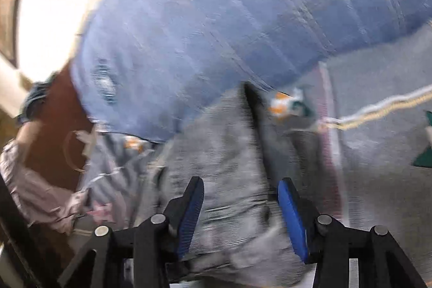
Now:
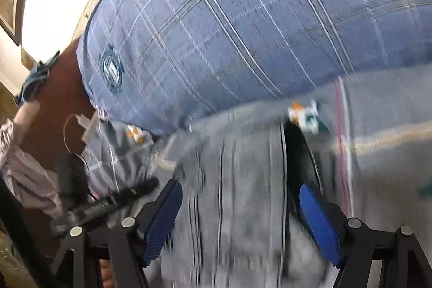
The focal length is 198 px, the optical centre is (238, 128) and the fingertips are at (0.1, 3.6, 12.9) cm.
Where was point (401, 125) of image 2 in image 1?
[387, 98]
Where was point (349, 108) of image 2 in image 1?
[333, 89]
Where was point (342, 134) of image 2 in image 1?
[327, 114]
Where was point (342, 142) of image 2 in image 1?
[327, 122]
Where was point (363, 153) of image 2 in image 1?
[349, 131]
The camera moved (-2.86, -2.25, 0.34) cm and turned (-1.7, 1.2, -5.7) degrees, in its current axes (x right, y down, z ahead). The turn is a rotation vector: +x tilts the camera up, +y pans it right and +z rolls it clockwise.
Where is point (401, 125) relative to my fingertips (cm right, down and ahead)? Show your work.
Same point in image 1: (387, 98)
Lens distortion: too large to triangulate
Depth by eye ≈ 19.8 cm
Right of the camera ≈ 21.8 cm
Down from the camera ≈ -0.4 cm
Offset = (right, down, depth) − fingertips = (21.8, -0.4, 19.8) − (0.1, 3.6, 12.9) = (21.7, -4.0, 6.9) cm
Would closing now pinch that exact spot? no
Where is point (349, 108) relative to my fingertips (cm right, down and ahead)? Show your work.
Same point in image 1: (333, 89)
Lens distortion: too large to triangulate
Depth by eye ≈ 27.1 cm
Right of the camera ≈ 17.2 cm
Down from the camera ≈ -3.1 cm
Offset = (right, down, depth) − fingertips = (17.2, -3.1, 27.1) − (0.1, 3.6, 12.9) = (17.1, -6.7, 14.2) cm
Would closing now pinch that exact spot? no
